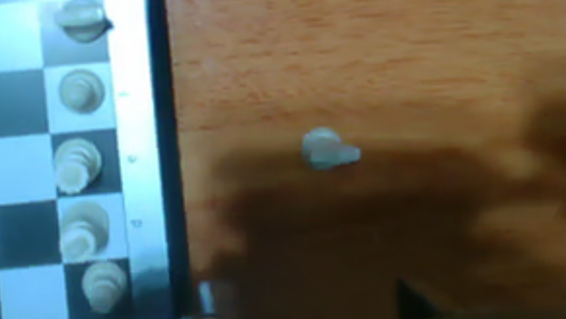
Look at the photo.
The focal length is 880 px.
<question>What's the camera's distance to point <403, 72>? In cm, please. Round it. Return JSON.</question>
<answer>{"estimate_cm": 33}</answer>
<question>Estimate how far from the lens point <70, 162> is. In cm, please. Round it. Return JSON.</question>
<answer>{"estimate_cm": 29}</answer>
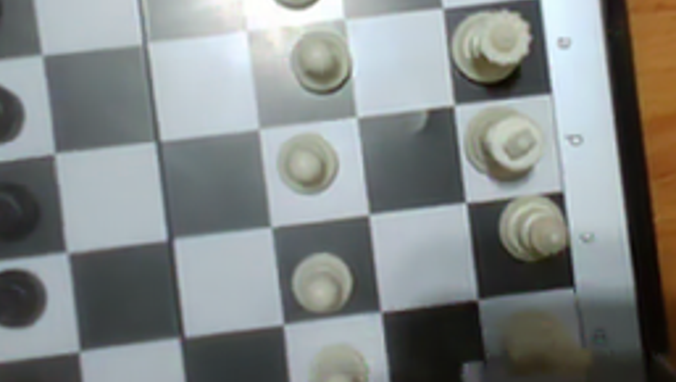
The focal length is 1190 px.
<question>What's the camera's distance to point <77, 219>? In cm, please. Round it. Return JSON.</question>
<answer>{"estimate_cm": 27}</answer>
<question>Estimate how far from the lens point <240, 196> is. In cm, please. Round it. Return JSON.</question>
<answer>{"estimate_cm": 27}</answer>
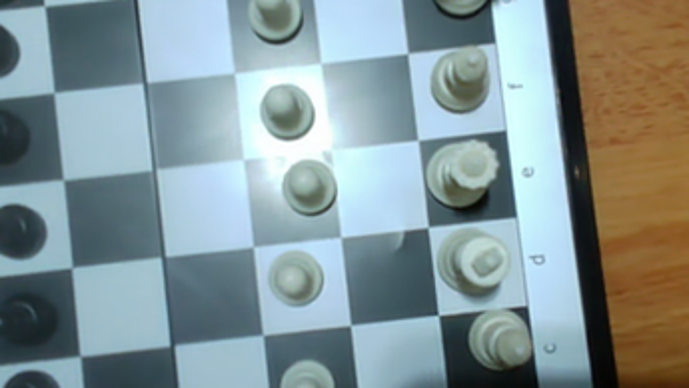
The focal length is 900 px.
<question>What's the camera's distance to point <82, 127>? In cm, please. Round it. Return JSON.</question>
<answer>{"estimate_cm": 23}</answer>
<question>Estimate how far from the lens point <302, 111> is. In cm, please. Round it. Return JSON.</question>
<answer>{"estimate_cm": 23}</answer>
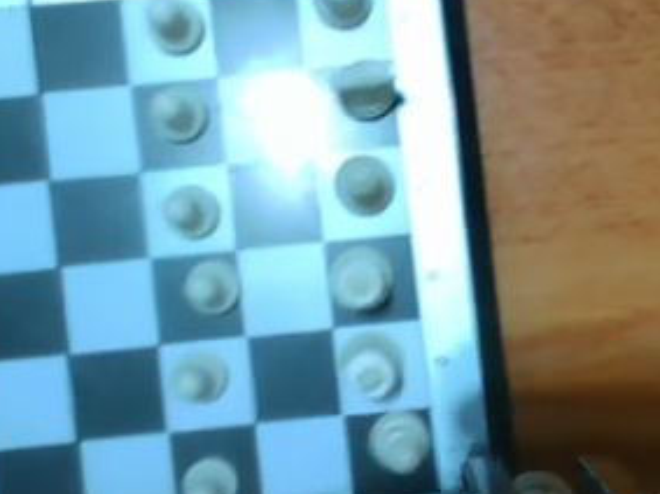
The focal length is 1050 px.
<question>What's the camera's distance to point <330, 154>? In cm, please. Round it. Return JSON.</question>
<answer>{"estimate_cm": 27}</answer>
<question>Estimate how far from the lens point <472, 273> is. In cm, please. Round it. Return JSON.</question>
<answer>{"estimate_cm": 27}</answer>
